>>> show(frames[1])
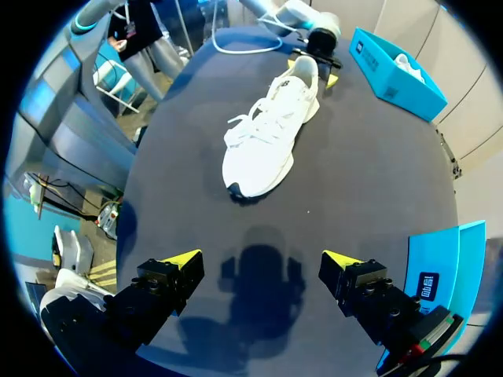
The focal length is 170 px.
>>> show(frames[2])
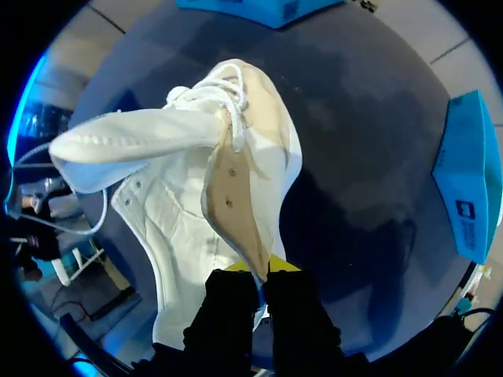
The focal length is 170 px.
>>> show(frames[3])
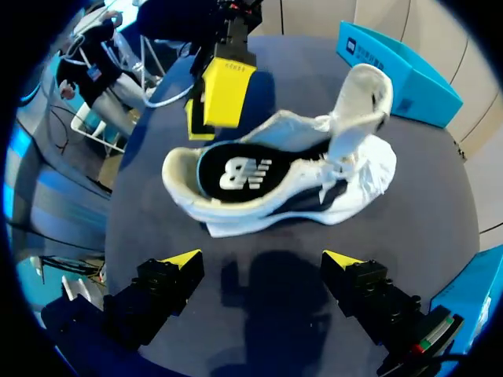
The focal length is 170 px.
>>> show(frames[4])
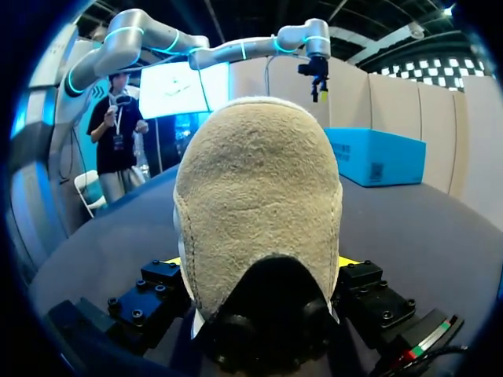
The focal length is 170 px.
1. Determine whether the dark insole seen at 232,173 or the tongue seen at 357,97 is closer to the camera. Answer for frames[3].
The tongue is closer to the camera.
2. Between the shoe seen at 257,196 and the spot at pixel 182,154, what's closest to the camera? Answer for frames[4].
the shoe seen at 257,196
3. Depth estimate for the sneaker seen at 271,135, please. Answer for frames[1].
Its depth is about 22.8 centimetres.
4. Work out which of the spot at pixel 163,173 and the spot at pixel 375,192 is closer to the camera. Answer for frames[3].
Closer: the spot at pixel 163,173
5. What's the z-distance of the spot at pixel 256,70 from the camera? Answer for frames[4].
Depth: 154.6 centimetres.
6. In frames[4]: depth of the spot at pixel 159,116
The depth is 136.8 centimetres.
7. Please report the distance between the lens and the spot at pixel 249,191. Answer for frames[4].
Close to 6.3 centimetres.
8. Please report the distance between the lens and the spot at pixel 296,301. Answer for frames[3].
About 17.5 centimetres from the camera.
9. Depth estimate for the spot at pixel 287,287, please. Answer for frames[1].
The depth is 23.5 centimetres.
